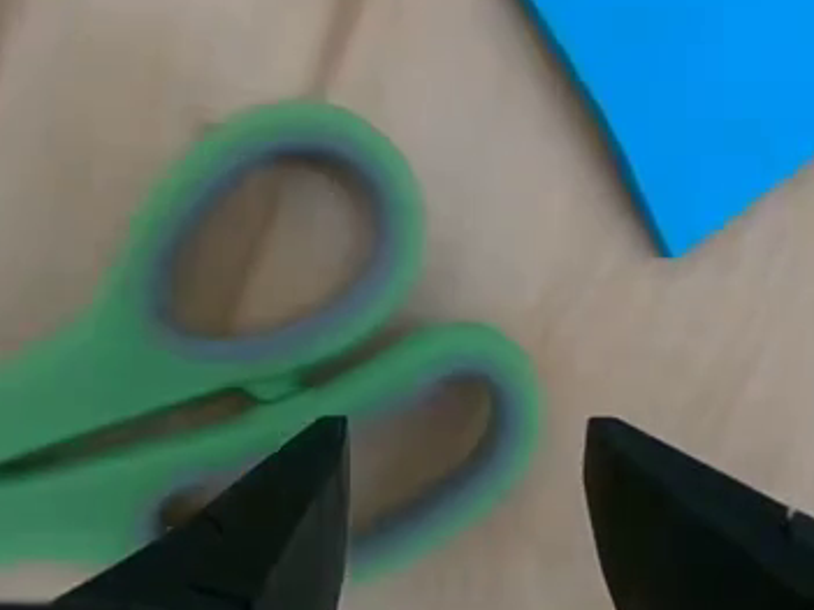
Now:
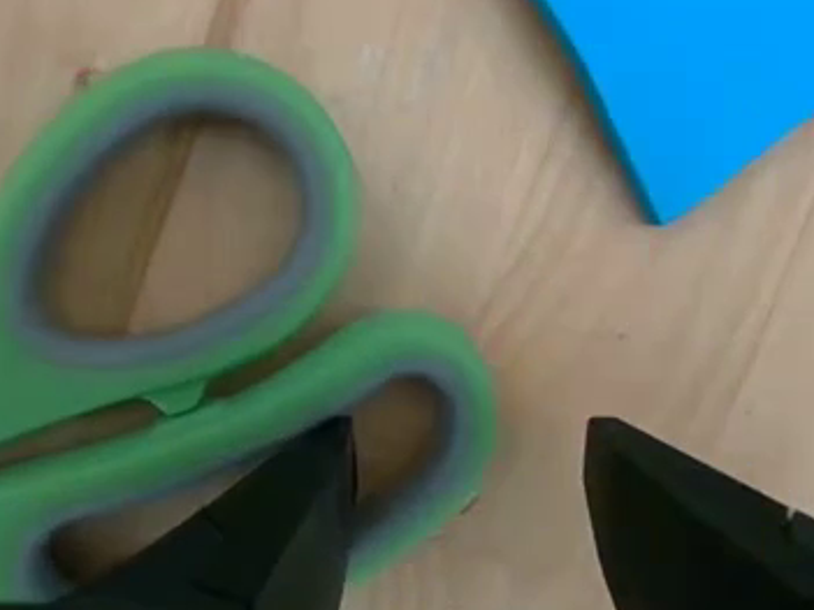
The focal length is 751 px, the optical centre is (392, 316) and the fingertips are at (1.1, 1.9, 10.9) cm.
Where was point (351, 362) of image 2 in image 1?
[416, 363]
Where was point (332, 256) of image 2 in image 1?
[401, 272]
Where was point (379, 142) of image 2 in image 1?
[439, 187]
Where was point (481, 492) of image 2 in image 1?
[519, 484]
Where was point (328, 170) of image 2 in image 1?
[401, 201]
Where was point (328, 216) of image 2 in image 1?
[399, 239]
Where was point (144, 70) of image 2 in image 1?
[259, 120]
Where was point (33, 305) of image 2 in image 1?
[158, 306]
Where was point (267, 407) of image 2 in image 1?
[344, 398]
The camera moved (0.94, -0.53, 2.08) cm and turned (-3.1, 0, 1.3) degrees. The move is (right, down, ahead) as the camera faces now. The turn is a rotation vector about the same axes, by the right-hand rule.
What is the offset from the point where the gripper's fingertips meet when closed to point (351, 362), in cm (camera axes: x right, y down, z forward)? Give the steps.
In image 1: (416, 363)
Lens distortion: small
With the camera's turn undone = (416, 363) rotated by (3.1, 0, -1.3) degrees = (417, 322)
Shift in x = 417 - 351 = 66 px
Pixels from centre = 417 - 392 = 25 px
Depth = (focal length * move right - pixels from centre * move ahead) / shift = (751 * 0.94 - 25 * 2.08) / 66 = (705.94 - 52) / 66 = 653.94 / 66 = 9.9 cm
Right of the camera = (x - centre x) * depth / focal length = (351 - 392) * 9.9 / 751 = -0.5 cm
Down from the camera = (y - centre y) * depth / focal length = (362 - 316) * 9.9 / 751 = 0.6 cm
Offset = (right, down, depth) - fingertips = (-0.5, 0.6, 9.9) - (1.1, 1.9, 10.9) = (-1.6, -1.3, -1.0) cm
Is that point where the fingertips would close? maybe
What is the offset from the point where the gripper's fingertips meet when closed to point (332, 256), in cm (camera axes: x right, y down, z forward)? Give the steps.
In image 1: (401, 272)
Lens distortion: small
With the camera's turn undone = (401, 272) rotated by (3.1, 0, -1.3) degrees = (400, 231)
Shift in x = 400 - 332 = 68 px
Pixels from centre = 400 - 392 = 8 px
Depth = (focal length * move right - pixels from centre * move ahead) / shift = (751 * 0.94 - 8 * 2.08) / 68 = (705.94 - 16.64) / 68 = 689.3 / 68 = 10.1 cm
Right of the camera = (x - centre x) * depth / focal length = (332 - 392) * 10.1 / 751 = -0.8 cm
Down from the camera = (y - centre y) * depth / focal length = (256 - 316) * 10.1 / 751 = -0.8 cm
Offset = (right, down, depth) - fingertips = (-0.8, -0.8, 10.1) - (1.1, 1.9, 10.9) = (-1.9, -2.7, -0.8) cm
Is that point where the fingertips would close? no
